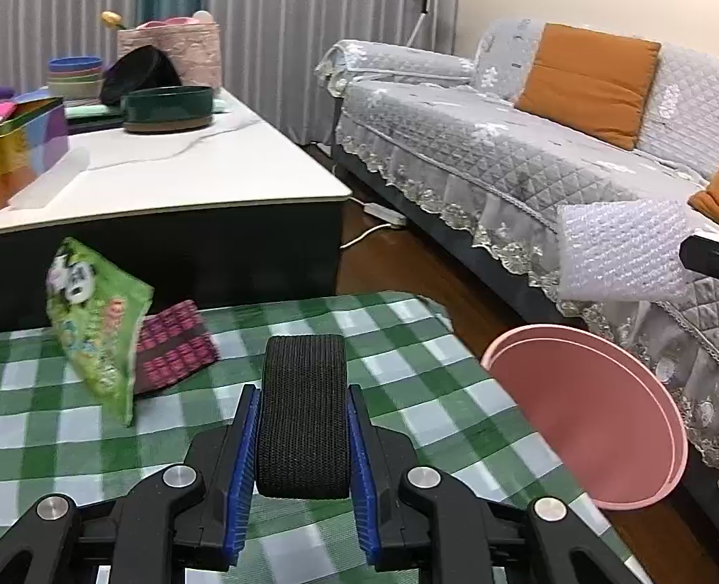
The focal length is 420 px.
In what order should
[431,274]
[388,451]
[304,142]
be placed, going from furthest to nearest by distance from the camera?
[304,142]
[431,274]
[388,451]

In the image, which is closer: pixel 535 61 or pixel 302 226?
pixel 302 226

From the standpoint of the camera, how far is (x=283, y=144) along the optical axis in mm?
487

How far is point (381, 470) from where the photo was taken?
80mm

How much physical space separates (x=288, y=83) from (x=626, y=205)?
82.78 inches

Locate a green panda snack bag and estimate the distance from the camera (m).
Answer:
(96, 324), 0.241 m

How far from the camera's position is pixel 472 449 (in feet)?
0.854

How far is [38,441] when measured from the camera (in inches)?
7.95

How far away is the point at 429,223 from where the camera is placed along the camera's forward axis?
118.0 centimetres

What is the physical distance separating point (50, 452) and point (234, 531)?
22.6 centimetres

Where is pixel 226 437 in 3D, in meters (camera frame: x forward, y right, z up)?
(0.088, -0.029, -0.033)

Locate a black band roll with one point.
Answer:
[303, 413]

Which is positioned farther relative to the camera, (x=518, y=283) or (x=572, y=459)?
(x=518, y=283)

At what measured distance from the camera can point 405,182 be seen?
49.51 inches

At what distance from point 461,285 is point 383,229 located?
35.9 centimetres

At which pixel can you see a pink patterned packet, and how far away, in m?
(174, 345), 0.282 m

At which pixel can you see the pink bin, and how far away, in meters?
(587, 413), 0.469 meters

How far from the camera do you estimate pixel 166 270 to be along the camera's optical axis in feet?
1.028

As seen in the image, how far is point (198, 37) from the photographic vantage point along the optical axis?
2.222 feet

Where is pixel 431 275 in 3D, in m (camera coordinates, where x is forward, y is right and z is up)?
(1.107, 0.192, 0.043)

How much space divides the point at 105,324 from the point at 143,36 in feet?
2.283
